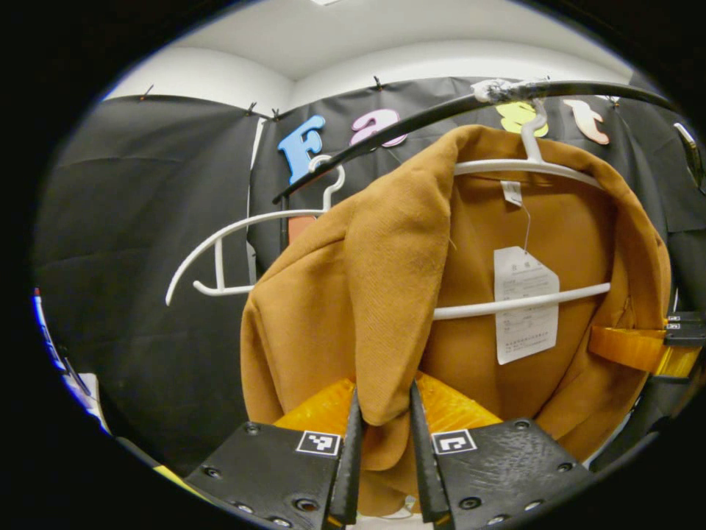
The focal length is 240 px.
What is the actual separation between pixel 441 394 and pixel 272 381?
0.302ft

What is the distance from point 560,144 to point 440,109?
99 mm

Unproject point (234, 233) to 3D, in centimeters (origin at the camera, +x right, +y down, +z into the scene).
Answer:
(-46.3, -13.6, 84.0)

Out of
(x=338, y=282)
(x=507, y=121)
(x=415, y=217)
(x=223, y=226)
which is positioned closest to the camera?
(x=415, y=217)

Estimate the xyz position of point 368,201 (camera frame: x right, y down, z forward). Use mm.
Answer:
(6, -32, 104)

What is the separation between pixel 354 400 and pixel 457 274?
91 millimetres

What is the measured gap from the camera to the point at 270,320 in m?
0.11

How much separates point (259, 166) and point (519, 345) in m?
1.09

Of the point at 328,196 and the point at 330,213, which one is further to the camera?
the point at 328,196

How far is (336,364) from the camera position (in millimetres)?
111

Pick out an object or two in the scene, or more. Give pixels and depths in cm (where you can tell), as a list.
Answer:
- black rail [432,118]: 15.4 cm
- paper tag [526,335]: 11.8 cm
- white hanger [527,165]
- brown jacket [329,294]: 11.3 cm

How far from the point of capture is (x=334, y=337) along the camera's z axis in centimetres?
11.2

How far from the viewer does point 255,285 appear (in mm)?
122

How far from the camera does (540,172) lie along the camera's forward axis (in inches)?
4.14

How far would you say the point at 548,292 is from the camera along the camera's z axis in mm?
112

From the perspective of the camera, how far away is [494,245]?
0.393 feet

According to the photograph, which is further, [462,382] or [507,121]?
[507,121]

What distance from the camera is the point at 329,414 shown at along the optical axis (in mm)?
84
